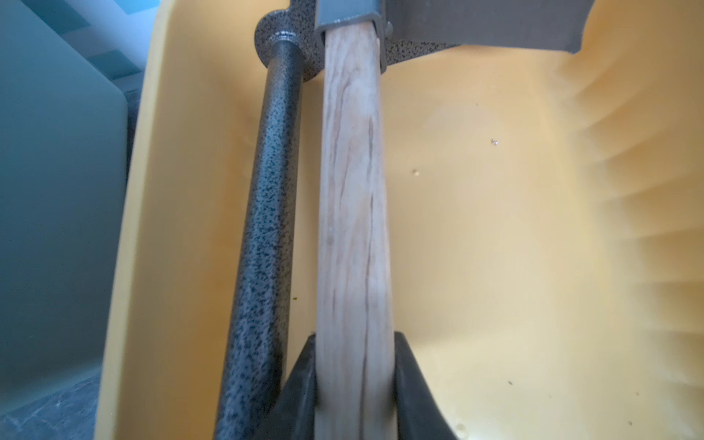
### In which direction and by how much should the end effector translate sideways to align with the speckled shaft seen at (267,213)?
3 centimetres to the left

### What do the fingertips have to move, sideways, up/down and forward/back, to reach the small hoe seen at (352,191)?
0 centimetres to the left, 6 centimetres up, 1 centimetre forward

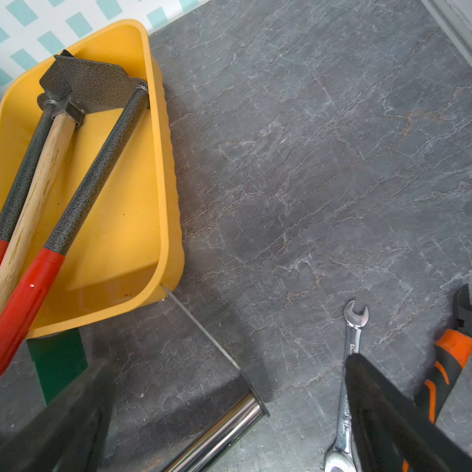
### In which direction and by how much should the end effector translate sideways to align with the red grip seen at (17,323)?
19 centimetres to the left

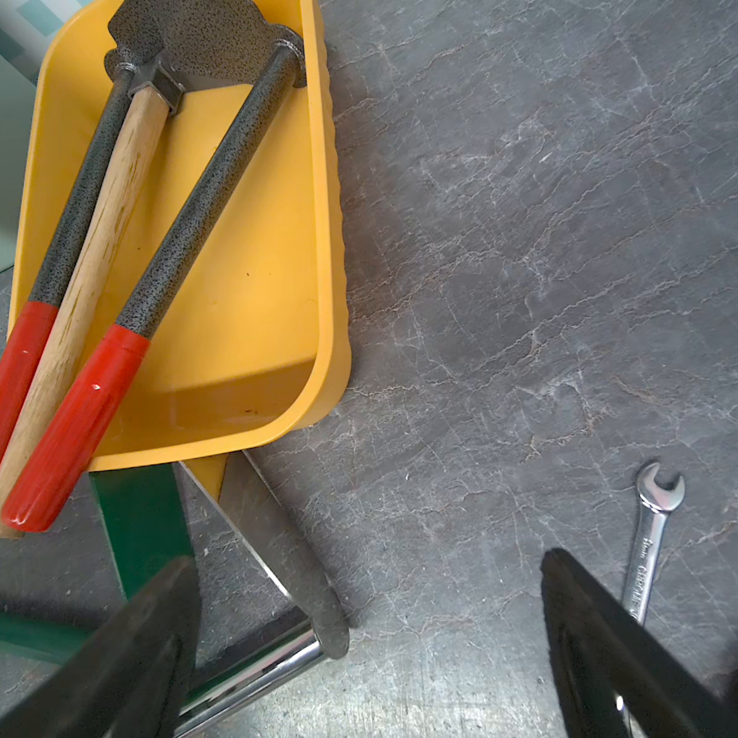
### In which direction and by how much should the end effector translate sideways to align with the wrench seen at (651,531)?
14 centimetres to the right

